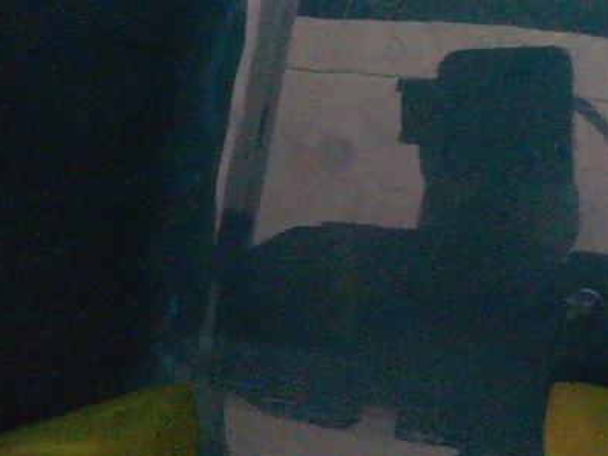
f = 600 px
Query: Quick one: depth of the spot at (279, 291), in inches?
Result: about 4.3 in
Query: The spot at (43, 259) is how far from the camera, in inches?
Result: about 3.7 in
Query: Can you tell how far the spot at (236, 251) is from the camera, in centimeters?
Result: about 10.9 cm
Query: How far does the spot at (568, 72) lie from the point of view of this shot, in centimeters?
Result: about 8.8 cm
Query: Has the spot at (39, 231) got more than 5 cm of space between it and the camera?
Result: yes
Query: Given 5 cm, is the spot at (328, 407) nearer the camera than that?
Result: no
